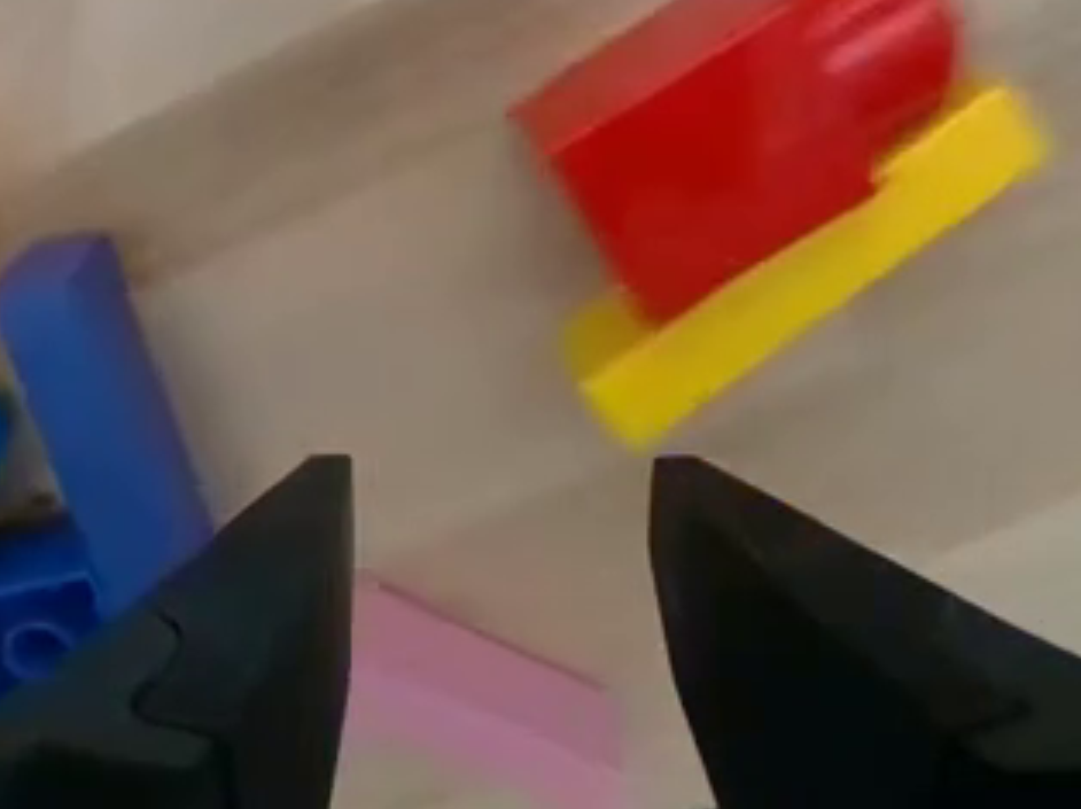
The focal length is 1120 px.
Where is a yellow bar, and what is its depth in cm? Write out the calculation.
Pixel: (810, 273)
Edge pixels: (586, 400), (1013, 91)
Size in the image = sqrt((1013 - 586)^2 + (400 - 91)^2) = 527 px
Actual size: about 7.5 cm
Distance = focal length * actual size / size in the image = 1120 * 7.5 / 527 = 15.9 cm
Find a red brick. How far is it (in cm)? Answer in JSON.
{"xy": [741, 101], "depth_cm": 14.9}
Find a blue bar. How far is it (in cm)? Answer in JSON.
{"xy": [108, 414], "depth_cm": 17.2}
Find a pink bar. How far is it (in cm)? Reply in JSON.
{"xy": [466, 690], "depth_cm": 21.4}
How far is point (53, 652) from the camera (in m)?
0.195
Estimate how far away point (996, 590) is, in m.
0.221
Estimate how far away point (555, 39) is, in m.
0.177
